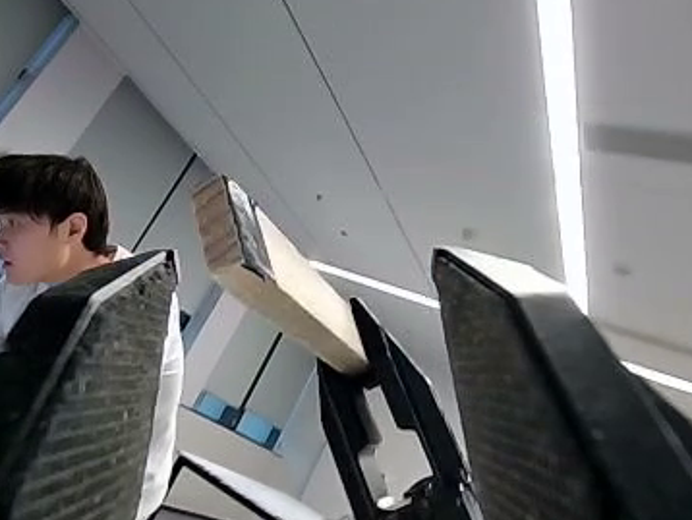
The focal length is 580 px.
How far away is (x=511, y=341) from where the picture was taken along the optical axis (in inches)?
2.80

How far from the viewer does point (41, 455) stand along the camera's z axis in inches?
2.16

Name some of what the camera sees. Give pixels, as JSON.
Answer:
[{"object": "pale wooden bar", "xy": [275, 273]}]

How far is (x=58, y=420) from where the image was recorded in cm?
5.8

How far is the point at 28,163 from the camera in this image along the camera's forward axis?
0.962m

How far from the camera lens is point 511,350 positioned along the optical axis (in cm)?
7.1

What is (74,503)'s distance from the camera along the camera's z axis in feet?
0.202

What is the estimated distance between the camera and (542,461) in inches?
2.63
